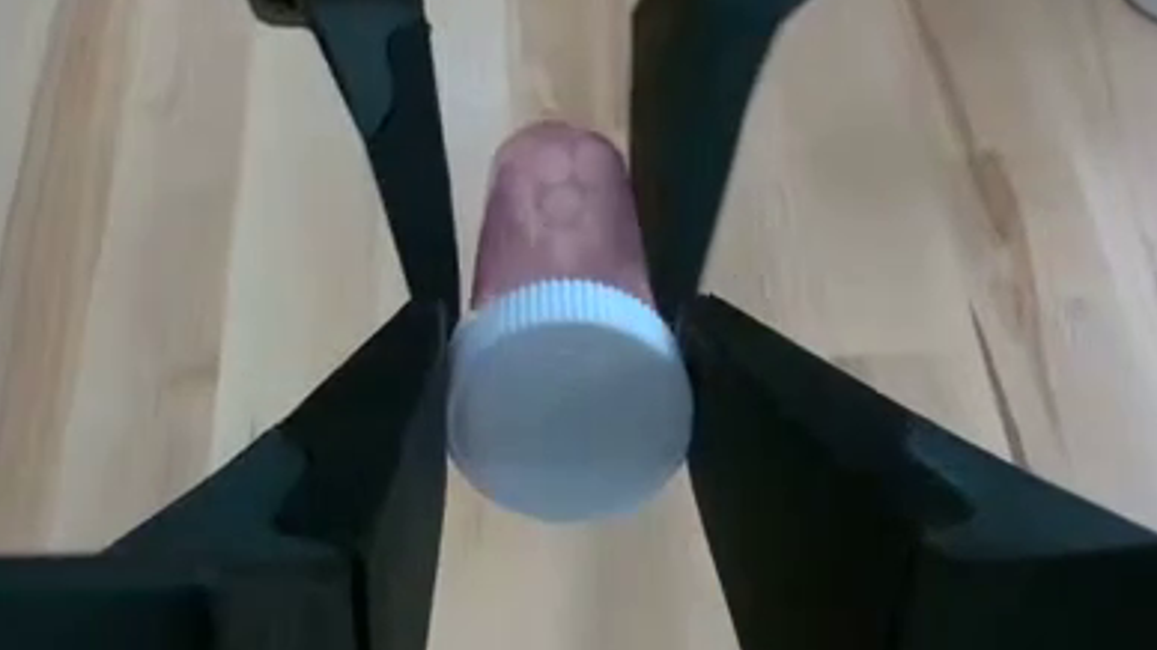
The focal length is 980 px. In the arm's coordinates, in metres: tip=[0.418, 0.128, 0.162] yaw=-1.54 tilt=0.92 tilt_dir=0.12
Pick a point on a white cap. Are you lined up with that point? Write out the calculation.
White cap: pixel (571, 395)
Where the gripper would land if lowered straight down: (583, 350)
Offset right in the picture ~ -0.001 m
Offset up in the picture ~ -0.009 m
Picture right, in the arm's axes = (cos(yaw), sin(yaw)) = (cos(-1.54), sin(-1.54)) = (0.031, -1.000)
Picture up, in the arm's axes = (-sin(yaw), cos(yaw)) = (1.000, 0.031)
Move = offset right * picture right + offset up * picture up = -0.001 * (0.031, -1.000) + (-0.009) * (1.000, 0.031) = (-0.009, 0.001) m
Target = tip + move = (0.418, 0.128) + (-0.009, 0.001) = (0.409, 0.129) m
Distance to move = sqrt((-0.009)**2 + 0.001**2) = 0.009 m
Lined up (within 0.02 m)? 0.009 < 0.02, so yes
